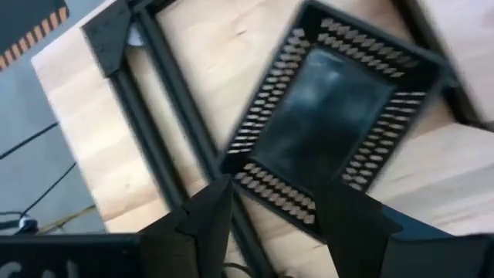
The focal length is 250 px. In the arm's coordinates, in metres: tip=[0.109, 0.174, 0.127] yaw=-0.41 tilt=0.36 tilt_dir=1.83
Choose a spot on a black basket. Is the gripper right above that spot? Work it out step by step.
Black basket: at (350, 82)
Where the gripper would land: (293, 151)
Gap right in the image ≈ 0.051 m
Gap up in the image ≈ 0.065 m
Image right, in the arm's axes = (cos(yaw), sin(yaw)) = (cos(-0.41), sin(-0.41)) = (0.917, -0.399)
Image up, in the arm's axes = (-sin(yaw), cos(yaw)) = (0.399, 0.917)
Move = gap right × image right + gap up × image up = 0.051 × (0.917, -0.399) + 0.065 × (0.399, 0.917) = (0.073, 0.039) m
New position = tip + move = (0.109, 0.174) + (0.073, 0.039) = (0.182, 0.213) m
Distance to move = √(0.073² + 0.039²) = 0.083 m
Lined up (within 0.02 m)? 0.083 ≥ 0.02, so no
